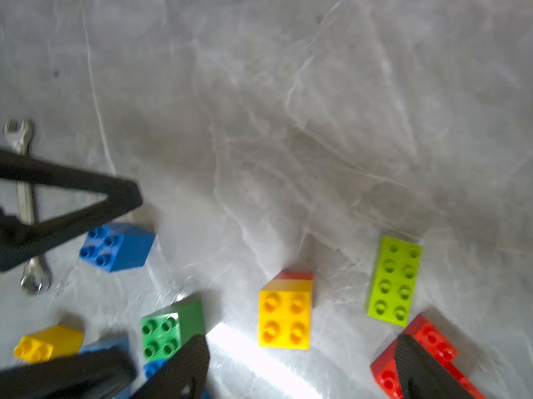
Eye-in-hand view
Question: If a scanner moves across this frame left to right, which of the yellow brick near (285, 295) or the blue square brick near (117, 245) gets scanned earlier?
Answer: The blue square brick.

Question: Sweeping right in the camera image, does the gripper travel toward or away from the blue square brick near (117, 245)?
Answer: Away from.

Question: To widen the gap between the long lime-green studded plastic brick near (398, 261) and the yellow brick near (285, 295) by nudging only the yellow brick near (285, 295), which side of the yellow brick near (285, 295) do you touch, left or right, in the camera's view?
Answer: Right.

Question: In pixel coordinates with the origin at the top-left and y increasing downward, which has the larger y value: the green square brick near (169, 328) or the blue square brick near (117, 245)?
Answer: The green square brick.

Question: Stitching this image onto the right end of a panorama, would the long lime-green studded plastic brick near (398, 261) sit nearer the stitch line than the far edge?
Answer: No.

